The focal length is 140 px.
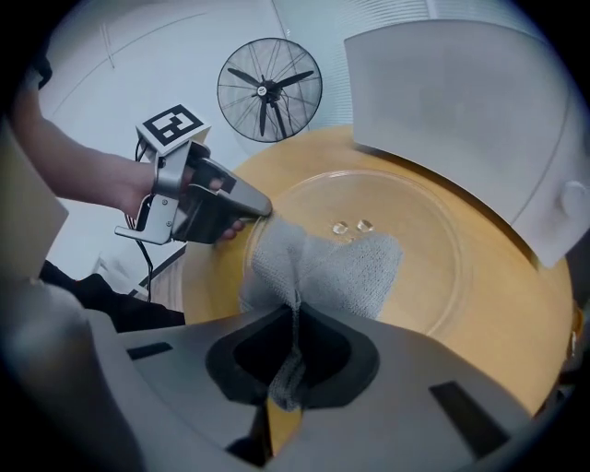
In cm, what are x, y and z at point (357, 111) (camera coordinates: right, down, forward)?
(13.5, -27.6, 23.3)

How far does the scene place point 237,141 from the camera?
1.099m

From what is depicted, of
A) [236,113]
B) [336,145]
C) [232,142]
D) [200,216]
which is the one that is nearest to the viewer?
[200,216]

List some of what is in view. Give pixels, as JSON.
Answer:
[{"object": "grey cloth", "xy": [327, 267]}]

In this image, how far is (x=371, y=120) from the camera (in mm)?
218

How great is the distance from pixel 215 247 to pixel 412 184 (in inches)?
13.06

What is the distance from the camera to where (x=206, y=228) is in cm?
16.9

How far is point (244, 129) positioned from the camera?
2.997 feet

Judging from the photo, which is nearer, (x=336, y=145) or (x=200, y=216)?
(x=200, y=216)

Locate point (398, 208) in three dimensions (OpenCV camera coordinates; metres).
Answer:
(0.136, -0.036, 0.160)

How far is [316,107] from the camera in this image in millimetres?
747

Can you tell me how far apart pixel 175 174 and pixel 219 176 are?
48 mm

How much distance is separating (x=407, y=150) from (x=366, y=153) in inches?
4.55

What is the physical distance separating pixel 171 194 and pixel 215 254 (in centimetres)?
10.4

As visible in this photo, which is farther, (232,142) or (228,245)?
(232,142)

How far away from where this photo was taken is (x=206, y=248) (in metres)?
0.201

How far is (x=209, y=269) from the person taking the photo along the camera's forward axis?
6.78 inches

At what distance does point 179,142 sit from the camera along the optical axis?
0.320 feet
